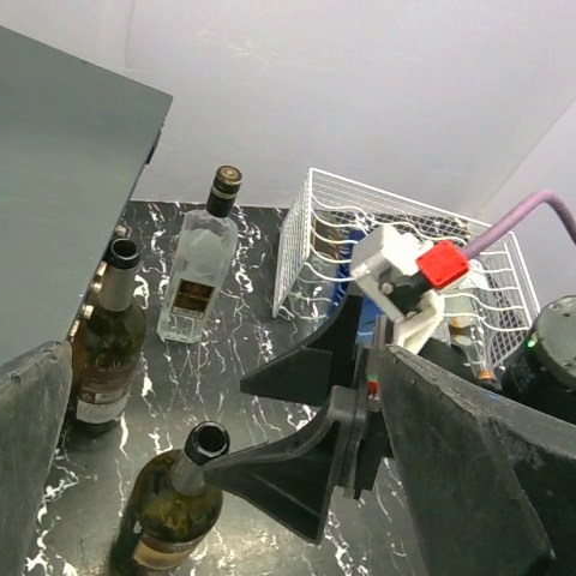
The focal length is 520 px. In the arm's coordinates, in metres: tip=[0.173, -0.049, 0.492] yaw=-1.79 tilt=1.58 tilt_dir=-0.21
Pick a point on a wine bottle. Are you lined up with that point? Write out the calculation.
Wine bottle: pixel (107, 341)
Where the gripper would land if lowered straight down: (130, 539)
Error right in the picture: about -0.034 m
Error up in the picture: about 0.196 m
Picture right, in the arm's axes = (cos(yaw), sin(yaw)) = (cos(-1.79), sin(-1.79)) = (-0.217, -0.976)
Picture up, in the arm's axes = (-sin(yaw), cos(yaw)) = (0.976, -0.217)
Move = error right * picture right + error up * picture up = -0.034 * (-0.217, -0.976) + 0.196 * (0.976, -0.217) = (0.199, -0.009) m
New position = tip + move = (0.173, -0.049) + (0.199, -0.009) = (0.372, -0.058) m
Length of the move = sqrt(0.199^2 + (-0.009)^2) = 0.199 m
Lined up (within 0.02 m)? 0.199 >= 0.02, so no
